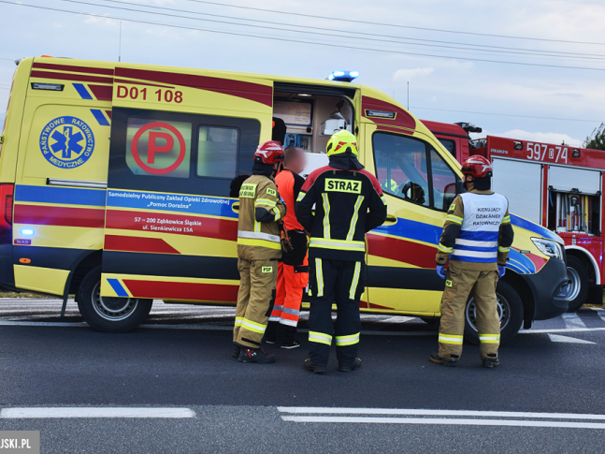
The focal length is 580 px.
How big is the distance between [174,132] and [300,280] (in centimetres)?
193

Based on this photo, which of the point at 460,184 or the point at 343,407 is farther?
the point at 460,184

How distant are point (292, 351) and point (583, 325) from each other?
501 centimetres

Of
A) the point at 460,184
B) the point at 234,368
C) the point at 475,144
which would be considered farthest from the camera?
the point at 475,144

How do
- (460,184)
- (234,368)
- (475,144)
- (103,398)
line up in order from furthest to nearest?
(475,144), (460,184), (234,368), (103,398)

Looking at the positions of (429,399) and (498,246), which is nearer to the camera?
(429,399)

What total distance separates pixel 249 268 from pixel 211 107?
171cm

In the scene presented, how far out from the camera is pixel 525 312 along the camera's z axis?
652 cm

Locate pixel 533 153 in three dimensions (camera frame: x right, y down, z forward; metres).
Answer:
(4.03, -1.29, 10.22)

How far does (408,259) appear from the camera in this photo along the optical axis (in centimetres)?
607

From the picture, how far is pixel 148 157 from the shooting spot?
5.70 m

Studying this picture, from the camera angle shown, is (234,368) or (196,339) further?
(196,339)

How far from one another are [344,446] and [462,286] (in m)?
2.58

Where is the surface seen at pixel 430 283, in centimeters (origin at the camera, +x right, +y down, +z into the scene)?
(135, 59, 615)

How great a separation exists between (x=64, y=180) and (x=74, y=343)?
1573mm

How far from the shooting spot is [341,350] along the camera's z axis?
16.3 feet

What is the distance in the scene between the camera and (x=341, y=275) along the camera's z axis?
4.95 meters

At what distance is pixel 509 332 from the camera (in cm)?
632

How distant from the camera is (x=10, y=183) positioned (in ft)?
18.2

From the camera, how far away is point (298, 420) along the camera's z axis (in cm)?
370

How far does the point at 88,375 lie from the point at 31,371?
0.46 meters

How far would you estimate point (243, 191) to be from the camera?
525cm

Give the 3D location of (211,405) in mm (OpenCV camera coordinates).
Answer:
(-608, 1197, 3886)
